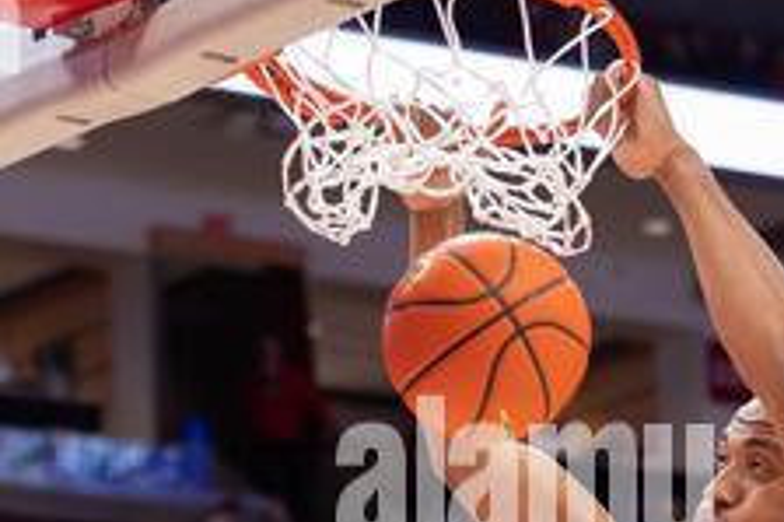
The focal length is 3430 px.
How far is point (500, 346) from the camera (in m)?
4.727
